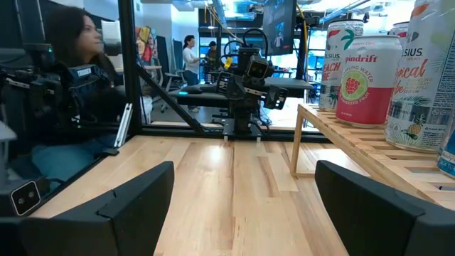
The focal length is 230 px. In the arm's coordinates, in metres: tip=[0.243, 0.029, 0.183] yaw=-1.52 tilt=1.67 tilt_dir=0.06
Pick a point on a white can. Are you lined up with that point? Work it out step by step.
White can: at (424, 92)
Where the gripper would land, going straight down: below the picture
Offset right in the picture ≈ 0.179 m
Offset up in the picture ≈ 0.123 m
Picture right, in the arm's axes = (cos(yaw), sin(yaw)) = (cos(-1.52), sin(-1.52)) = (0.051, -0.999)
Picture up, in the arm's axes = (-sin(yaw), cos(yaw)) = (0.999, 0.051)
Move = offset right × picture right + offset up × picture up = 0.179 × (0.051, -0.999) + 0.123 × (0.999, 0.051) = (0.132, -0.173) m
Target = tip + move = (0.243, 0.029) + (0.132, -0.173) = (0.375, -0.144) m
Distance to move = √(0.132² + (-0.173)²) = 0.218 m
Lined up (within 0.02 m)? 0.218 ≥ 0.02, so no
